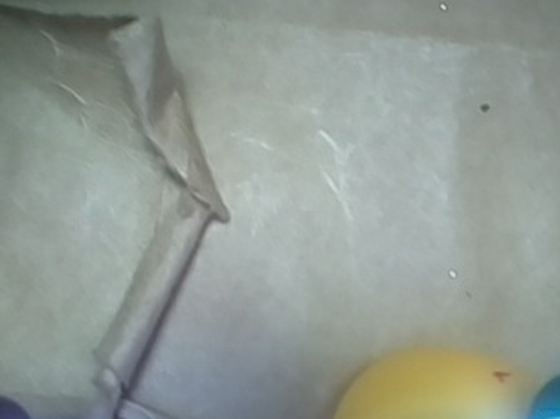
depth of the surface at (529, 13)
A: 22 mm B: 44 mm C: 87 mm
C

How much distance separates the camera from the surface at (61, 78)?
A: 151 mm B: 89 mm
B

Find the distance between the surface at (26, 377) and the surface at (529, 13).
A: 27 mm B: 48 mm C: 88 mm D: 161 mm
C

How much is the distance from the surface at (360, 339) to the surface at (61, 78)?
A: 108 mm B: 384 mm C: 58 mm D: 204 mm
C

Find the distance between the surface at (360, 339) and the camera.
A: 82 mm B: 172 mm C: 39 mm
A

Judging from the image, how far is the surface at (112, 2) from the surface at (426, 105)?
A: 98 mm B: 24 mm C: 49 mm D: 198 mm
C

